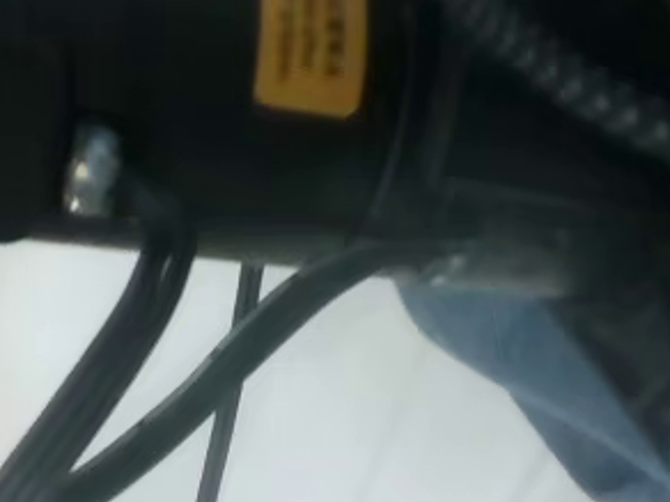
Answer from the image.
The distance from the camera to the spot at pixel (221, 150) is 194 millimetres.
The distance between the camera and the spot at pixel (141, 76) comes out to 187 millimetres.
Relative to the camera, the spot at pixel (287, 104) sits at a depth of 195 millimetres.
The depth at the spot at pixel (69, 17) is 183 millimetres.
